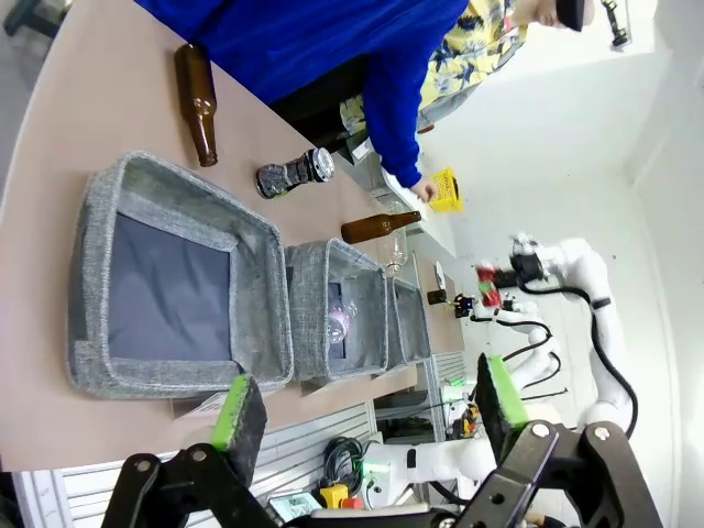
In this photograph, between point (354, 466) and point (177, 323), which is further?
point (354, 466)

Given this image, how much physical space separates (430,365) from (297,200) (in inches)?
57.85

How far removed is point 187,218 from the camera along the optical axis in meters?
0.48

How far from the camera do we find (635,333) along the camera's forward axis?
2.70m

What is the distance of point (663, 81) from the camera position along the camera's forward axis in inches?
71.73

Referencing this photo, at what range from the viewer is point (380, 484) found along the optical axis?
991 mm

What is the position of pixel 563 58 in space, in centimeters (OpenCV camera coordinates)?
(116.0, -116.7, 177.6)

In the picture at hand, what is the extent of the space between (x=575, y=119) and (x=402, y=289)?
6.825 ft

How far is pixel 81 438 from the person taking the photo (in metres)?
0.29

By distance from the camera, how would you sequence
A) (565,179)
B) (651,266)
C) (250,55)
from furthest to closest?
(565,179)
(651,266)
(250,55)

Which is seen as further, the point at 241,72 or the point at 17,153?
the point at 241,72

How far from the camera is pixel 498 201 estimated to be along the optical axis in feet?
11.10

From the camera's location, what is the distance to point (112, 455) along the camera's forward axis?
0.31 meters

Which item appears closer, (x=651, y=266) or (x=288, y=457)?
(x=288, y=457)

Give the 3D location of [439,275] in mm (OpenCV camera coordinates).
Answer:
(556, 34, 2549)

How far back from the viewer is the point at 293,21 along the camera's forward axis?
55.2 centimetres

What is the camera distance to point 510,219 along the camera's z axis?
3309mm

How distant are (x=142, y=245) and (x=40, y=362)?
18.2cm

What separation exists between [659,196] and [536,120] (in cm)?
128.3

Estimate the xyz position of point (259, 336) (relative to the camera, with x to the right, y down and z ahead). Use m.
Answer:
(-0.132, 0.092, 0.545)

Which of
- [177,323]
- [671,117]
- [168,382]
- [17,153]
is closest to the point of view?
[17,153]

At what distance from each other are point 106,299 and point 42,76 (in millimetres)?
268

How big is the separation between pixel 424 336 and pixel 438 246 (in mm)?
1658
